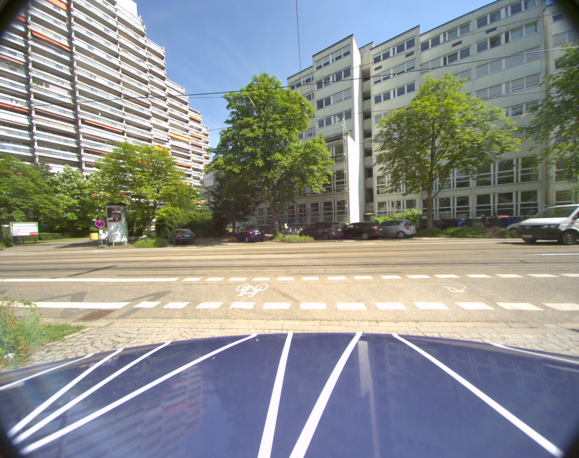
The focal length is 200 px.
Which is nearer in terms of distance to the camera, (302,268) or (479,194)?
(302,268)

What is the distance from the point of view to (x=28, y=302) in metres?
5.17

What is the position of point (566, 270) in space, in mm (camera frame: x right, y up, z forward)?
(8157, -1142, 6006)

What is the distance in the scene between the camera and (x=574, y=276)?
5.45 meters

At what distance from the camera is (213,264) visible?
8899 mm

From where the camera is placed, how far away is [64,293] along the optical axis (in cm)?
579

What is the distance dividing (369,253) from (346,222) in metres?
14.9

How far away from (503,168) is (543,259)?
27.7 meters

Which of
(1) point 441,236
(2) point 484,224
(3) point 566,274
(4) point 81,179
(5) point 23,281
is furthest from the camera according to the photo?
(4) point 81,179

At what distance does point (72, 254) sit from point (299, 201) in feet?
74.1

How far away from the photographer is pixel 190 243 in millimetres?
20545

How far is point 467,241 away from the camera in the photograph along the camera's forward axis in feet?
46.8

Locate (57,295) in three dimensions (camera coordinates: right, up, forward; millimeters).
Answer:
(-6414, -1758, 5586)

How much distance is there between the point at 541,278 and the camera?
529 centimetres

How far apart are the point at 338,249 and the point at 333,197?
1450cm

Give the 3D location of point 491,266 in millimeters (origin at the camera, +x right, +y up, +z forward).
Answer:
(6669, -1176, 6745)

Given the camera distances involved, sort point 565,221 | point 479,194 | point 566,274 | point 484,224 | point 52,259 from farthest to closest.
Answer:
1. point 479,194
2. point 484,224
3. point 52,259
4. point 565,221
5. point 566,274

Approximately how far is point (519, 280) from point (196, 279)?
29.7ft

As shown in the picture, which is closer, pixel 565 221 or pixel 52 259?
pixel 565 221

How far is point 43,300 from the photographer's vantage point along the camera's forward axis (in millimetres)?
5260

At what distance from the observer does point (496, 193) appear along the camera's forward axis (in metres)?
23.7

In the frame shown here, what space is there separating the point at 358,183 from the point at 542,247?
19144 mm

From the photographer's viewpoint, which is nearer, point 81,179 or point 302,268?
point 302,268
